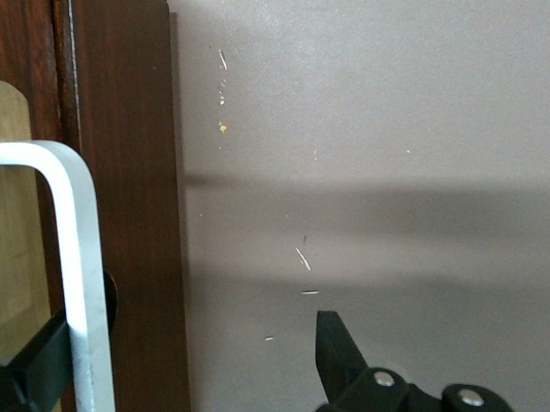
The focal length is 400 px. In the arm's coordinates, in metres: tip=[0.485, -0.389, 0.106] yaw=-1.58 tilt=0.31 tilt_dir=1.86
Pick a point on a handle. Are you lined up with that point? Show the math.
Handle: pixel (83, 257)
Spot straight below the gripper: (258, 231)
Gap right in the picture ≈ -0.025 m
Gap up in the picture ≈ 0.039 m (measured parallel to the ground, though from here the point appears below the landing spot)
Picture right, in the arm's axes = (cos(yaw), sin(yaw)) = (cos(-1.58), sin(-1.58)) = (-0.009, -1.000)
Picture up, in the arm's axes = (-sin(yaw), cos(yaw)) = (1.000, -0.009)
Move = gap right × picture right + gap up × picture up = -0.025 × (-0.009, -1.000) + 0.039 × (1.000, -0.009) = (0.039, 0.025) m
New position = tip + move = (0.485, -0.389) + (0.039, 0.025) = (0.524, -0.364) m
Length of the move = √(0.039² + 0.025²) = 0.046 m
Lined up (within 0.02 m)? 0.046 ≥ 0.02, so no
